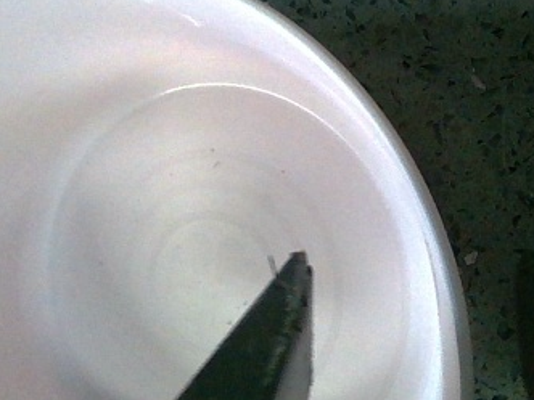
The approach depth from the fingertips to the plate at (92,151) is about 0.040 m.
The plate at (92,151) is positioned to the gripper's left.
